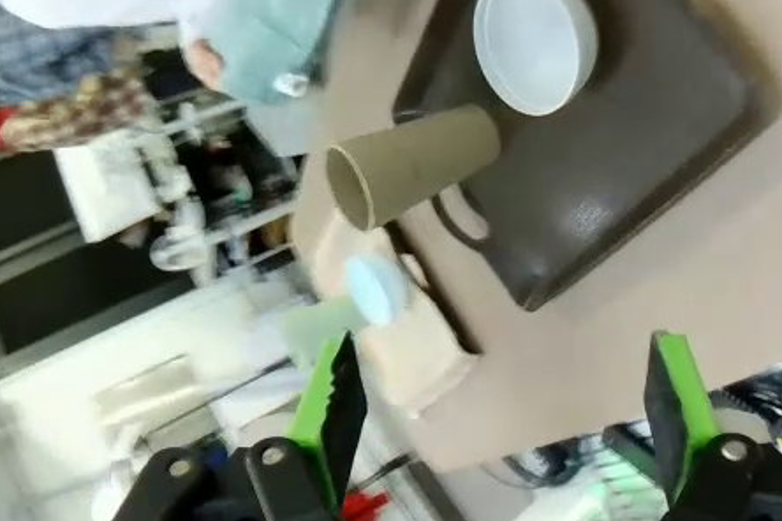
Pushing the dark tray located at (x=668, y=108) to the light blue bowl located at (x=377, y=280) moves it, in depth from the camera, farther
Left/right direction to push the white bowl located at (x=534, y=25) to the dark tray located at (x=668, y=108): right.
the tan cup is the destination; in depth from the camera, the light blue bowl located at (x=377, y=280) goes closer
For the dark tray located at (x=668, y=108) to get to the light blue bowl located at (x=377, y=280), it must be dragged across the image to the left.
